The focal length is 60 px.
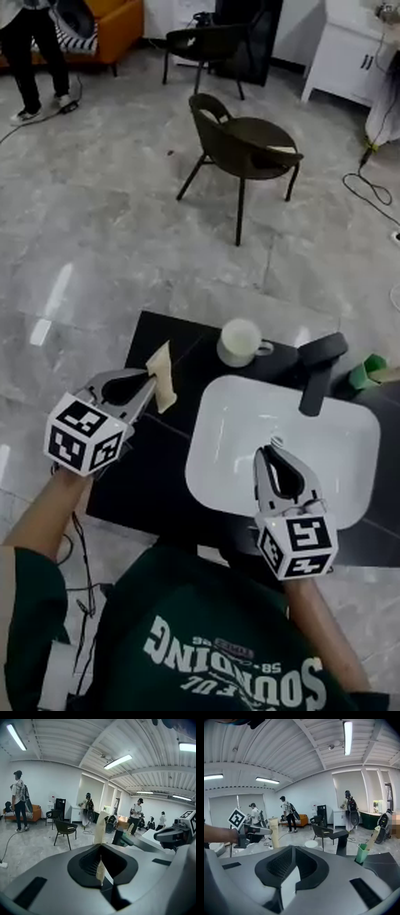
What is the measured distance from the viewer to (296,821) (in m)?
2.992

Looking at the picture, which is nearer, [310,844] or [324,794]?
[310,844]

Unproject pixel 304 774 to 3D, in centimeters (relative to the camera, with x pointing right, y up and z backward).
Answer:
(16.1, 224.9, -270.0)

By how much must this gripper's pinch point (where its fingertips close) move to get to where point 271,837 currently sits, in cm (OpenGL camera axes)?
(-12.2, -4.4, -14.2)

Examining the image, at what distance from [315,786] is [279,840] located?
2.986m

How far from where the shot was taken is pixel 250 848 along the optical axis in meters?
1.425

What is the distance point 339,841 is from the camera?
0.246 metres

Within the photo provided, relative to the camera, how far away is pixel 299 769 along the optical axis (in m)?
2.235

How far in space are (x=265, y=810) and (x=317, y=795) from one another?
339.3cm

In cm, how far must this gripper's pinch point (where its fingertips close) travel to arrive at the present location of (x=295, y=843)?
182.4

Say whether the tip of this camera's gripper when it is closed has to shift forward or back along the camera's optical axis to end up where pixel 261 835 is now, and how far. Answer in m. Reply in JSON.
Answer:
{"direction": "forward", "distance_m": 0.116}

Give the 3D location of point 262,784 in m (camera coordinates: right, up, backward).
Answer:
(-2.302, 1.954, -2.699)

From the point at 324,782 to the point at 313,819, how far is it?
75.71 inches

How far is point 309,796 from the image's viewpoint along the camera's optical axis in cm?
298.3

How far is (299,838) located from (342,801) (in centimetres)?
254.1

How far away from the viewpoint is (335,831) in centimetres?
205.3

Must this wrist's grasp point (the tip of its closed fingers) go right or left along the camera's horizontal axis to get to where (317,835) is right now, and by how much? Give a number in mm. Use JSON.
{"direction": "right", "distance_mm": 412}

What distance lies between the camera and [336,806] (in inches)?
100.22

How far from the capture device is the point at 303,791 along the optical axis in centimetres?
307.2

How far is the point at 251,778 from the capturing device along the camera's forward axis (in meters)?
1.755

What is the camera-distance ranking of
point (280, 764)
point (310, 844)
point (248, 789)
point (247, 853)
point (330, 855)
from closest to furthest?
point (330, 855)
point (310, 844)
point (247, 853)
point (280, 764)
point (248, 789)

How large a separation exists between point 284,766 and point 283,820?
2.860 metres

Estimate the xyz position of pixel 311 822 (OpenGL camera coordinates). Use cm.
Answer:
(41.6, -21.9, -245.5)

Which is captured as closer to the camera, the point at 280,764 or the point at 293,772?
the point at 280,764

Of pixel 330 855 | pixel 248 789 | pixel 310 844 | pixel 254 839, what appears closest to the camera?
pixel 330 855

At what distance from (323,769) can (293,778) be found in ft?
5.620
